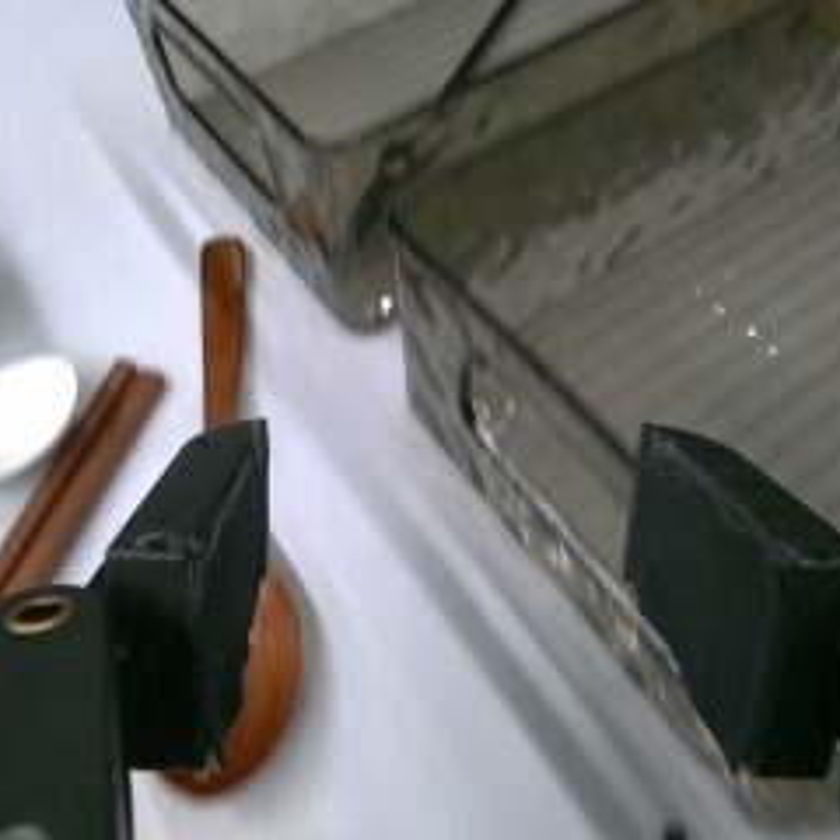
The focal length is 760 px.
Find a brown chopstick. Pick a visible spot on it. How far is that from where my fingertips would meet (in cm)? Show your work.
Where the fingertips would meet: at (434, 464), depth: about 11.2 cm
Brown chopstick: at (103, 432), depth: about 23.1 cm
Forward = object depth - fingertip depth = 23.1 - 11.2 = 11.9 cm
Right of the fingertips: about -9.1 cm
Down from the fingertips: about -0.3 cm
Straight-line distance = sqrt(forward^2 + right^2 + down^2) = sqrt(11.9^2 + (-9.1)^2 + (-0.3)^2) = 15.0 cm
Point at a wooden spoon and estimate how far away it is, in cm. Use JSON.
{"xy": [274, 670], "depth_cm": 18.3}
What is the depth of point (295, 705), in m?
0.191
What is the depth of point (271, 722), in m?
0.176
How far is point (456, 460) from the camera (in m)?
0.218
